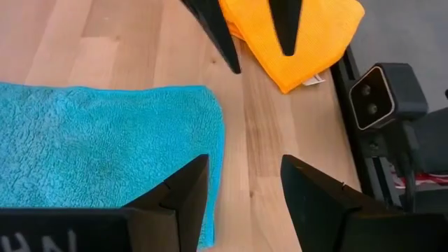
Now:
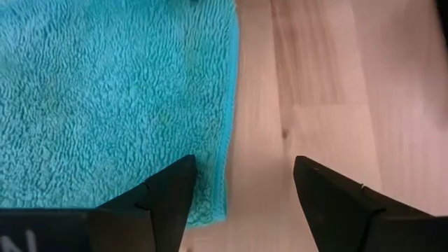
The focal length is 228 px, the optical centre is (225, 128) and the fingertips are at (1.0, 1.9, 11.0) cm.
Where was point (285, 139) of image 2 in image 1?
[252, 198]
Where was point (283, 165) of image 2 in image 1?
[250, 215]
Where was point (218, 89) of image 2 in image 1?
[211, 165]
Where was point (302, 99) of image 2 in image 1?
[262, 172]
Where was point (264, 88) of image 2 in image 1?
[239, 166]
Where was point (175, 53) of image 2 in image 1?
[186, 143]
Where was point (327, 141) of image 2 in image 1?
[277, 200]
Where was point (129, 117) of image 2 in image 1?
[156, 182]
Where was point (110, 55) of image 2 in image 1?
[145, 143]
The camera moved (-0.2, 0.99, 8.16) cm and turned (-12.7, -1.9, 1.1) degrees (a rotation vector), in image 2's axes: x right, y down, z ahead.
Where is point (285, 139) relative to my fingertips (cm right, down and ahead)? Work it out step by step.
Match in image 1: (252, 198)
Lens distortion: small
Without the rotation = (252, 198) rotated by (12.7, 1.9, -1.1) degrees = (259, 145)
Shift in x = 259 - 285 = -26 px
Pixels from centre = 259 - 225 = 34 px
Depth = (focal length * move right - pixels from centre * move ahead) / shift = (228 * (-0.2) - 34 * 8.16) / (-26) = (-45.6 - 277.44) / (-26) = -323.04 / (-26) = 12.4 cm
Right of the camera = (x - centre x) * depth / focal length = (285 - 225) * 12.4 / 228 = 3.3 cm
Down from the camera = (y - centre y) * depth / focal length = (139 - 128) * 12.4 / 228 = 0.6 cm
From the fingertips = (right, down, depth) - fingertips = (3.3, 0.6, 12.4) - (1.0, 1.9, 11.0) = (2.3, -1.3, 1.4) cm
Would the fingertips close on that exact spot? no
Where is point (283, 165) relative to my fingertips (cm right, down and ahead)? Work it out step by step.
Match in image 1: (250, 215)
Lens distortion: small
Without the rotation = (250, 215) rotated by (12.7, 1.9, -1.1) degrees = (257, 161)
Shift in x = 257 - 283 = -26 px
Pixels from centre = 257 - 225 = 32 px
Depth = (focal length * move right - pixels from centre * move ahead) / shift = (228 * (-0.2) - 32 * 8.16) / (-26) = (-45.6 - 261.12) / (-26) = -306.72 / (-26) = 11.8 cm
Right of the camera = (x - centre x) * depth / focal length = (283 - 225) * 11.8 / 228 = 3.0 cm
Down from the camera = (y - centre y) * depth / focal length = (165 - 128) * 11.8 / 228 = 1.9 cm
From the fingertips = (right, down, depth) - fingertips = (3.0, 1.9, 11.8) - (1.0, 1.9, 11.0) = (2.0, 0.0, 0.8) cm
Would the fingertips close on that exact spot? maybe
